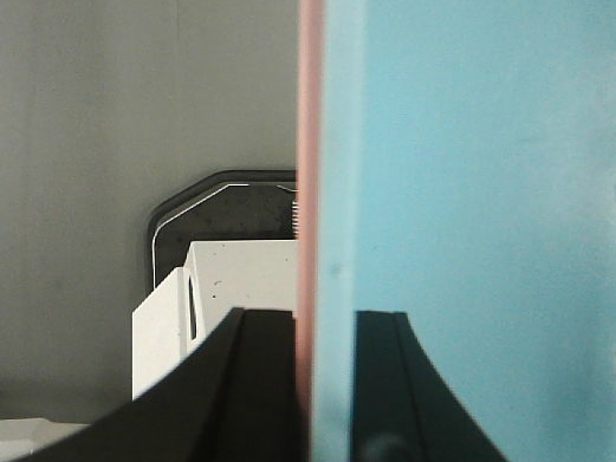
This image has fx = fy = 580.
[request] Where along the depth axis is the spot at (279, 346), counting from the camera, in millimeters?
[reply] 104
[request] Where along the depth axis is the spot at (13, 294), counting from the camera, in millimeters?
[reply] 1017
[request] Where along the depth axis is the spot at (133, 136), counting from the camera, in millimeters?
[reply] 1007
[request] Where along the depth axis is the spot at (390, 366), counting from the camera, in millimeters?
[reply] 97
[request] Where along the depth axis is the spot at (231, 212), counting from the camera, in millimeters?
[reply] 1126
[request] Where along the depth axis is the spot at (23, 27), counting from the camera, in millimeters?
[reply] 983
